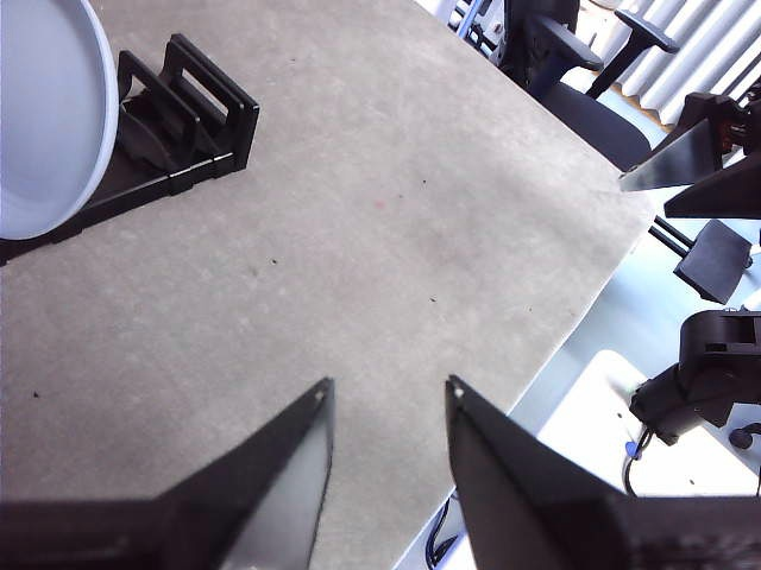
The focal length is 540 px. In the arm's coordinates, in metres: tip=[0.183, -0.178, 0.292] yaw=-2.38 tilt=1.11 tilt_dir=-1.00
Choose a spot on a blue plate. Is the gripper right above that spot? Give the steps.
Blue plate: pixel (42, 113)
Where the gripper would land: below the image
Offset right in the image ≈ -0.202 m
Offset up in the image ≈ 0.291 m
Image right, in the arm's axes = (cos(yaw), sin(yaw)) = (cos(-2.38), sin(-2.38)) = (-0.724, -0.690)
Image up, in the arm's axes = (-sin(yaw), cos(yaw)) = (0.690, -0.724)
Move = offset right × image right + offset up × image up = -0.202 × (-0.724, -0.690) + 0.291 × (0.690, -0.724) = (0.347, -0.071) m
New position = tip + move = (0.183, -0.178) + (0.347, -0.071) = (0.530, -0.249) m
Length of the move = √(0.347² + (-0.071)²) = 0.354 m
Lined up (within 0.02 m)? 0.354 ≥ 0.02, so no
